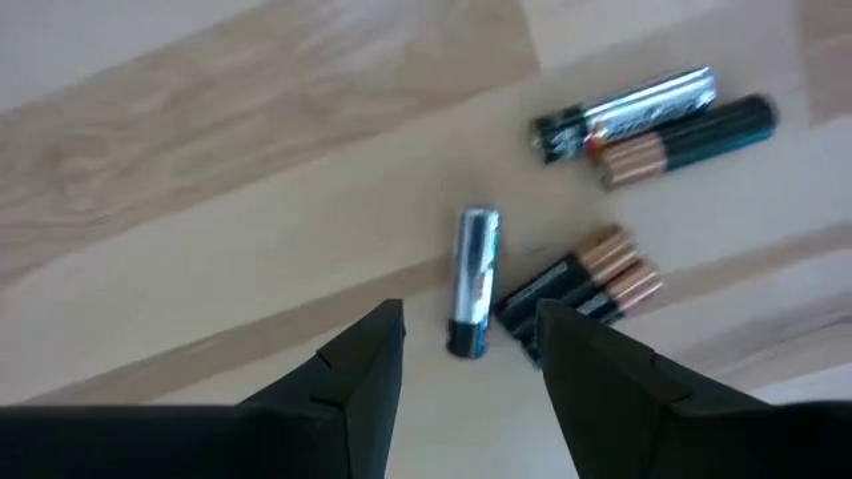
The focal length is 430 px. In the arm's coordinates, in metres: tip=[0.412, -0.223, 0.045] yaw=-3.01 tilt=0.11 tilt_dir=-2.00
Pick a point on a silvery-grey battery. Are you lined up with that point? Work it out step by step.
Silvery-grey battery: pixel (477, 244)
Going straight down, the gripper lands at: (454, 276)
Gap right in the picture ≈ 0.007 m
Gap up in the picture ≈ 0.012 m
Picture right, in the arm's axes = (cos(yaw), sin(yaw)) = (cos(-3.01), sin(-3.01)) = (-0.991, -0.131)
Picture up, in the arm's axes = (-sin(yaw), cos(yaw)) = (0.131, -0.991)
Move = gap right × picture right + gap up × picture up = 0.007 × (-0.991, -0.131) + 0.012 × (0.131, -0.991) = (-0.005, -0.013) m
Goal = tip + move = (0.412, -0.223) + (-0.005, -0.013) = (0.407, -0.236) m
Length of the move = √((-0.005)² + (-0.013)²) = 0.014 m
Lined up (within 0.02 m)? 0.014 < 0.02, so yes
